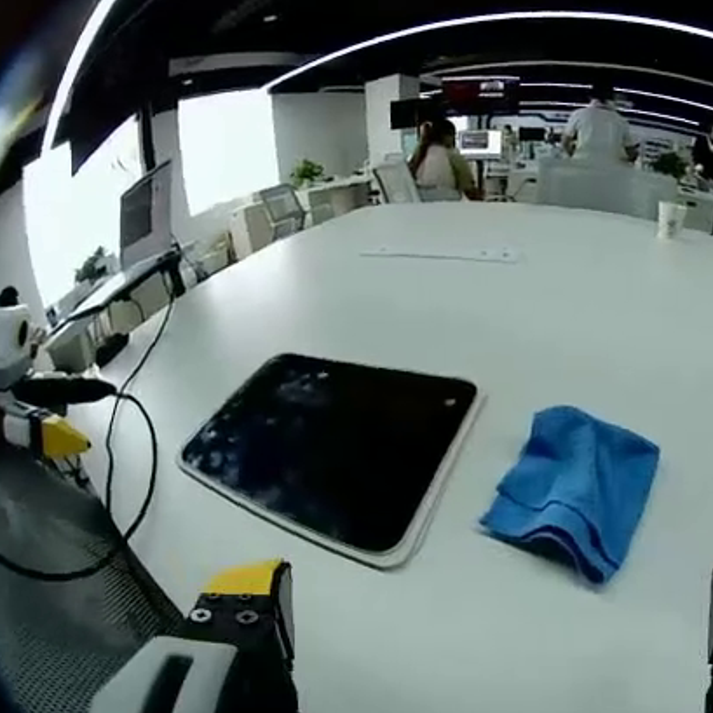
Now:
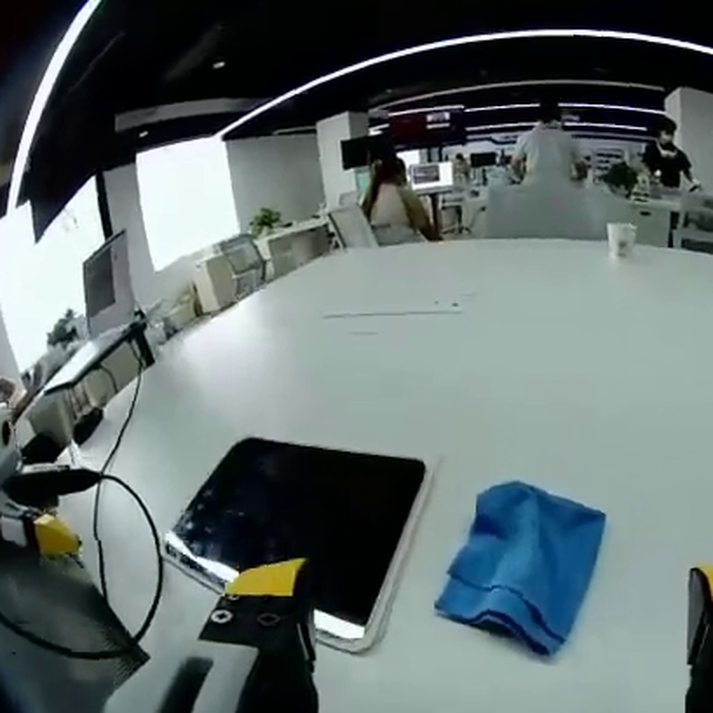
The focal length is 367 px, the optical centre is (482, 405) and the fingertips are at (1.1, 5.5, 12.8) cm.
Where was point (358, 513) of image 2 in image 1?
[400, 428]
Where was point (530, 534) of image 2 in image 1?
[587, 459]
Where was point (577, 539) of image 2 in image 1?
[631, 471]
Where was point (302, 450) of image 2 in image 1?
[342, 367]
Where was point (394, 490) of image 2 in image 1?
[441, 409]
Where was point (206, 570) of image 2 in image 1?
[224, 483]
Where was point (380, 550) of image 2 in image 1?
[422, 466]
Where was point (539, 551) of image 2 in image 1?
[595, 477]
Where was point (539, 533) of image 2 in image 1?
[595, 459]
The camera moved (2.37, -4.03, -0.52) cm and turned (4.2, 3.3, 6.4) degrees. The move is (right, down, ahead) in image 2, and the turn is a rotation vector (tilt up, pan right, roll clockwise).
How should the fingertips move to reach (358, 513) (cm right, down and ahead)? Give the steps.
Same point in image 1: (400, 428)
Lens distortion: too large to triangulate
Estimated depth ≈ 25.7 cm
Right of the camera ≈ -9.4 cm
Down from the camera ≈ 8.1 cm
Offset = (right, down, depth) - fingertips = (-9.4, 8.1, 25.7) - (1.1, 5.5, 12.8) = (-10.5, 2.6, 12.9) cm
Between the fingers? no
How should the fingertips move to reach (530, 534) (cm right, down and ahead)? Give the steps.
Same point in image 1: (587, 459)
Lens distortion: too large to triangulate
Estimated depth ≈ 21.3 cm
Right of the camera ≈ 2.9 cm
Down from the camera ≈ 7.8 cm
Offset = (right, down, depth) - fingertips = (2.9, 7.8, 21.3) - (1.1, 5.5, 12.8) = (1.8, 2.3, 8.5) cm
Between the fingers? no
